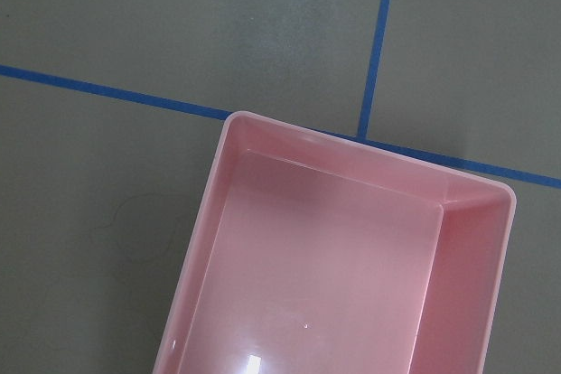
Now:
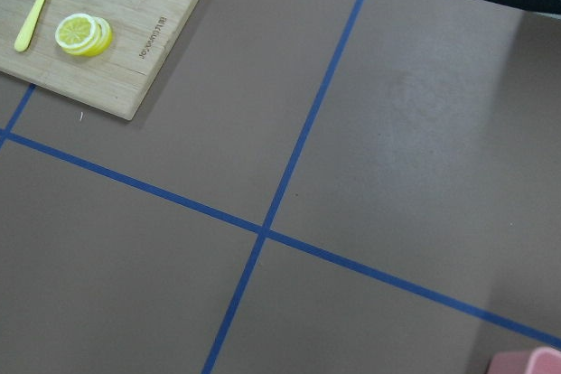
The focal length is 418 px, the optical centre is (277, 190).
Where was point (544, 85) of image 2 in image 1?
out of view
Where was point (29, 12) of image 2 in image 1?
out of view
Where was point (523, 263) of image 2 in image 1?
[264, 58]
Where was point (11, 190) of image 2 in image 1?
out of view
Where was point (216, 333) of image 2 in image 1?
out of view
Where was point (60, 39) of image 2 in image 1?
out of view
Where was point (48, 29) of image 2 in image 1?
out of view
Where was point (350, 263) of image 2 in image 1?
[79, 85]
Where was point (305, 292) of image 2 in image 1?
[32, 124]
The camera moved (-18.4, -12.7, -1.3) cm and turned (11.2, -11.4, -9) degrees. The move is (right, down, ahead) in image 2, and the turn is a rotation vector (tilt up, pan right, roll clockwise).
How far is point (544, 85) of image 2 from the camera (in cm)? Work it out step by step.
In image 1: out of view, so can't triangulate
Estimated depth ≈ 52.3 cm
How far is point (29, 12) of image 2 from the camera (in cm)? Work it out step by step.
In image 1: out of view, so can't triangulate
Estimated depth ≈ 61.8 cm
